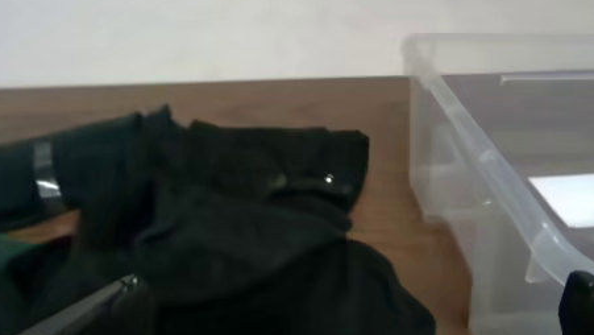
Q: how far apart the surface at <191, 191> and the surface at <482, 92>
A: About 258 millimeters.
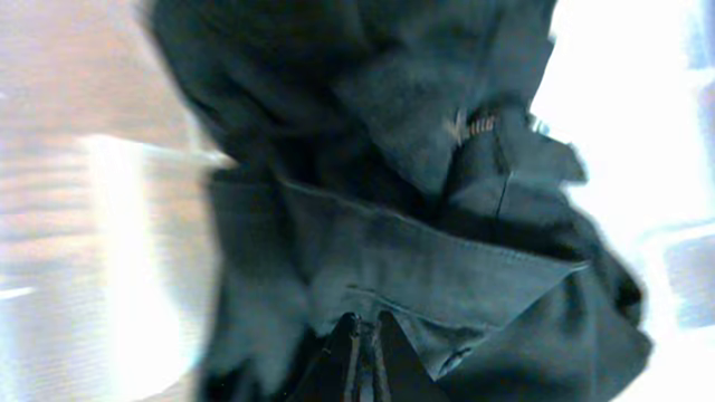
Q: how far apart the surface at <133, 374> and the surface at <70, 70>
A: About 183 millimeters.
